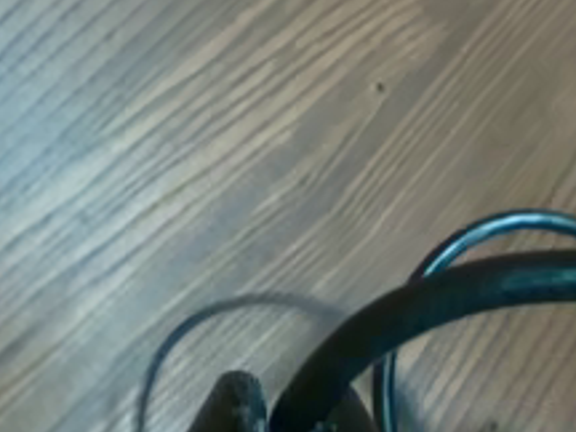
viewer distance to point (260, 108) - 0.381 m
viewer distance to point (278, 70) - 0.385 m
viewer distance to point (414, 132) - 0.409 m
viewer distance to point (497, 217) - 0.421 m
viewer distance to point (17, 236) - 0.341 m
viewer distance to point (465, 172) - 0.418 m
